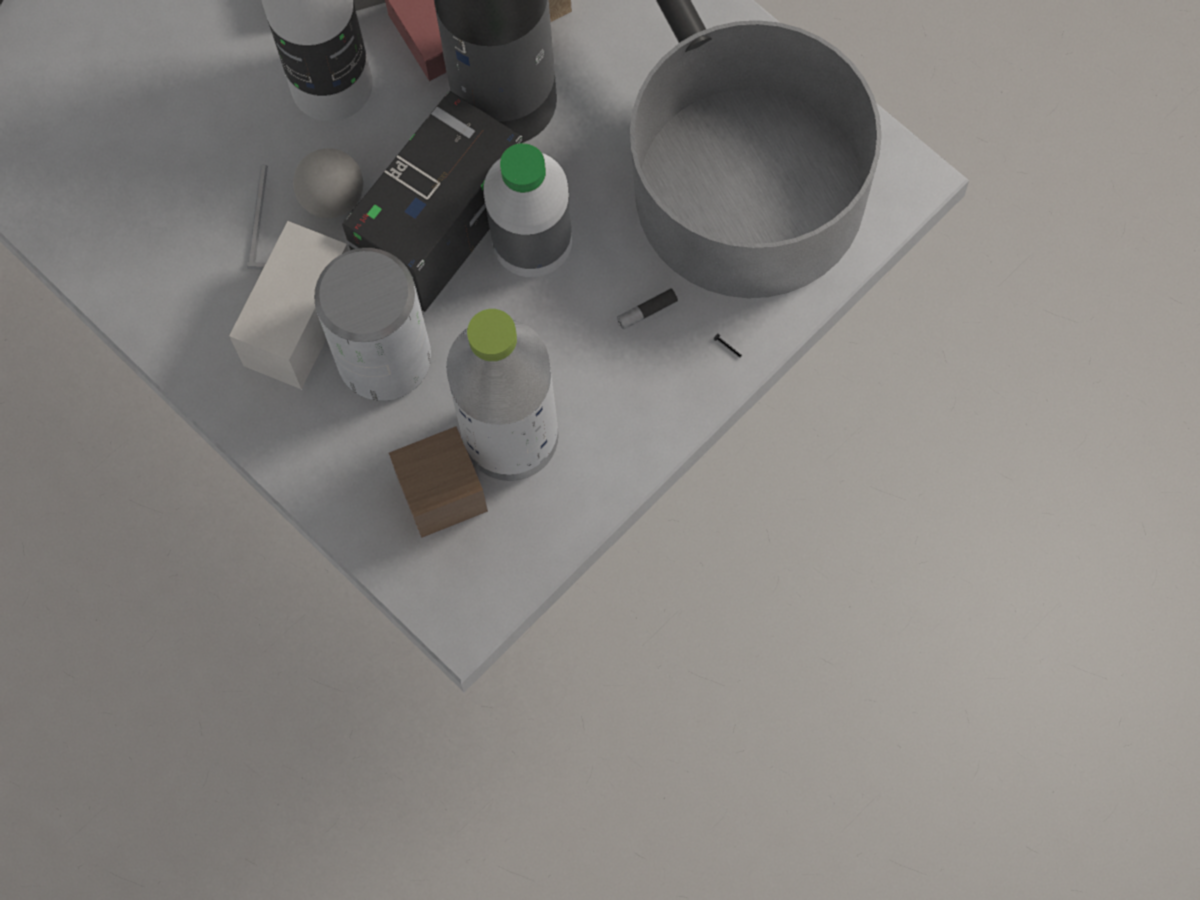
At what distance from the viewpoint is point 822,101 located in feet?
5.459

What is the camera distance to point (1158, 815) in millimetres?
2296

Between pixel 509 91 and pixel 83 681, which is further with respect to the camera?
pixel 83 681

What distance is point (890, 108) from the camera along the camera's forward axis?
2.548 m

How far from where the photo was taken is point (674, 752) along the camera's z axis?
2.328 m

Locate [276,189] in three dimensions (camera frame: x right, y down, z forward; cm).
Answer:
(-23.3, -18.7, 167.5)

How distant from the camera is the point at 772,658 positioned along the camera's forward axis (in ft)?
7.729

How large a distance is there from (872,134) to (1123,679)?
93.3 cm

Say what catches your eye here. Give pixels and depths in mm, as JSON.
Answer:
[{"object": "battery", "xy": [647, 308], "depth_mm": 1627}, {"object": "block", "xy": [286, 308], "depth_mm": 1582}]

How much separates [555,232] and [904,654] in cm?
90.6

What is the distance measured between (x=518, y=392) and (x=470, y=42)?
24.8 centimetres

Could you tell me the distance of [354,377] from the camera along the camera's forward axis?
5.191 ft

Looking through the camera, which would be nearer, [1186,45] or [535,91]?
[535,91]

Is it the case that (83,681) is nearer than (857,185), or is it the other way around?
(857,185)

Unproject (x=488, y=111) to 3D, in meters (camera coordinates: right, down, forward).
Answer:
(-0.078, -0.237, 1.630)

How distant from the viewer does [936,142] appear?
253.3cm

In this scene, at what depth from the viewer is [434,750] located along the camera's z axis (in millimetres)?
2334

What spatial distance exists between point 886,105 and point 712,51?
37.68 inches
